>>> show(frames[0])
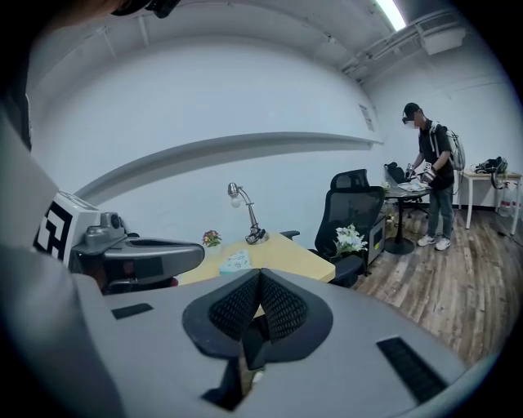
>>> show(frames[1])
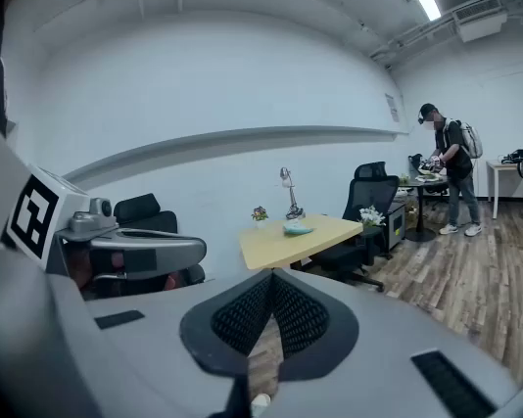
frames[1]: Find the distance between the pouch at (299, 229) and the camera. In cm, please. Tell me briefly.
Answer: I'd estimate 74.6 centimeters.
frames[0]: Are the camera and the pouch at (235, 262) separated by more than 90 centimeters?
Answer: No.
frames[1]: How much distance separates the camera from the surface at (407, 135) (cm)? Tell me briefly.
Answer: About 211.8 centimeters from the camera.
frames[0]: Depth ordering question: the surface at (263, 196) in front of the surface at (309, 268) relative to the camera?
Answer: No.
